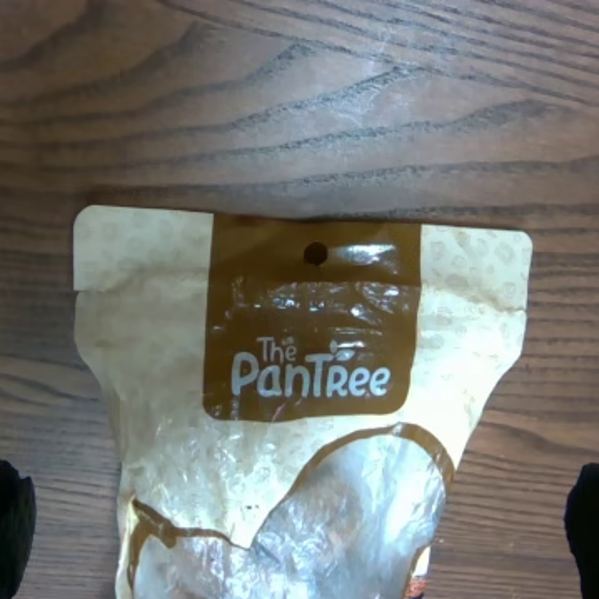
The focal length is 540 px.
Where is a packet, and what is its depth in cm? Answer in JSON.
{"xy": [301, 347], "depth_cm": 17.3}
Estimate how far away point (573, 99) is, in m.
0.184
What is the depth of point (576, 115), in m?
0.186
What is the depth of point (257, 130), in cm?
17.7
